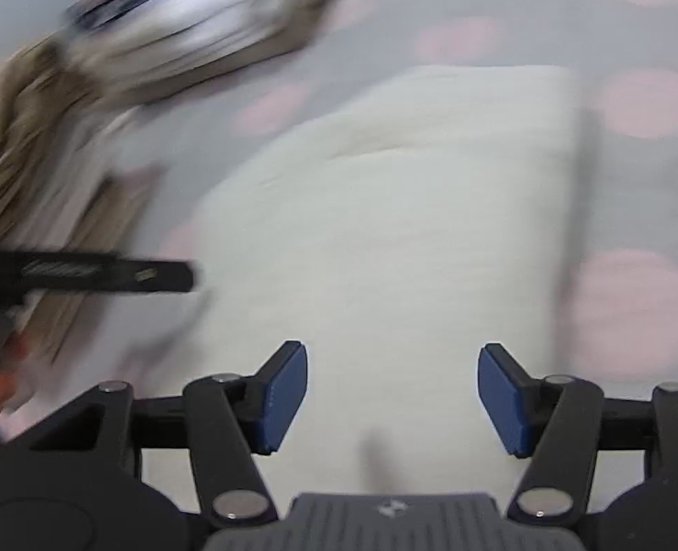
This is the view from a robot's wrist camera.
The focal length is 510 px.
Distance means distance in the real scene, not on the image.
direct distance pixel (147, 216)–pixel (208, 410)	46.9 centimetres.
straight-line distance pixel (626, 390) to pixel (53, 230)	42.4 centimetres.
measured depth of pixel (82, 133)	40.1 centimetres.
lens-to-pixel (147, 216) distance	51.1 centimetres.
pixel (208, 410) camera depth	8.5 centimetres.
